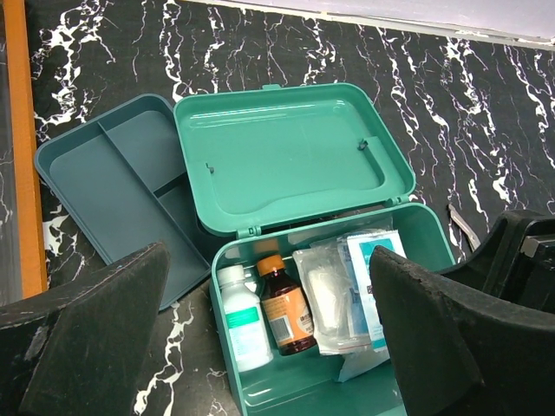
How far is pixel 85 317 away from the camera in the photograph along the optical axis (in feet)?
0.279

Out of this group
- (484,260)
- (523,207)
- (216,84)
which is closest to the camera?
(484,260)

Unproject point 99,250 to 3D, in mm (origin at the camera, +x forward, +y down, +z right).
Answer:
(348, 41, -177)

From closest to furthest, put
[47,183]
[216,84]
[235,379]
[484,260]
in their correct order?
[484,260] → [235,379] → [47,183] → [216,84]

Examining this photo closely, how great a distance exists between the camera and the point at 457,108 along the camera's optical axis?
0.544 metres

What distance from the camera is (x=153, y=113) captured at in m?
0.419

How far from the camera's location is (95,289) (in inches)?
3.64

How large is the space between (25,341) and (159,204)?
326 millimetres

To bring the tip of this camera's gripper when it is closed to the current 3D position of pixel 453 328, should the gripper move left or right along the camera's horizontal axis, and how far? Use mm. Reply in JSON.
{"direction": "right", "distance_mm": 45}

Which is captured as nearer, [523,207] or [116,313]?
[116,313]

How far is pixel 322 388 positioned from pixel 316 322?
79 mm

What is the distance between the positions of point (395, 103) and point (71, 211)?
461 millimetres

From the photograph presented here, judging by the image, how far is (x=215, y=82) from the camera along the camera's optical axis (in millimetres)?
456

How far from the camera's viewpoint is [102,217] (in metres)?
0.369

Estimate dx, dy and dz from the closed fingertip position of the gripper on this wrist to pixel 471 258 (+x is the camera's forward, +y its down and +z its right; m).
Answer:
(0.050, 0.010, 0.120)

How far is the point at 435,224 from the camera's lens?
316 millimetres

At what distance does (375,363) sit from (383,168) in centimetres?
20.5

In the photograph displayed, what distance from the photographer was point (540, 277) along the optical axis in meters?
0.163

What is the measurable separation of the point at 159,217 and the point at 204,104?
0.440ft

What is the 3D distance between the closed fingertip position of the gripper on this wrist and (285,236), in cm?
14.2

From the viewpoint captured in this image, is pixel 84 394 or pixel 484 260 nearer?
pixel 84 394

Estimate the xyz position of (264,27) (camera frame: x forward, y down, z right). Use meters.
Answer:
(0.506, -0.274, -0.011)

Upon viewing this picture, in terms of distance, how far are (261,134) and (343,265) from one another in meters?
0.158

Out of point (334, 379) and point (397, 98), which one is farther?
point (397, 98)

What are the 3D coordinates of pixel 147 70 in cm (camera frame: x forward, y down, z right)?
(43.8, -18.1, -16.0)

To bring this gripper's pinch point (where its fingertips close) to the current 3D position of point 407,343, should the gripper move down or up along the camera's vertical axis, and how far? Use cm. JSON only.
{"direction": "down", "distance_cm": 2.4}

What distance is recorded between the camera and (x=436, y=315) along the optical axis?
0.088m
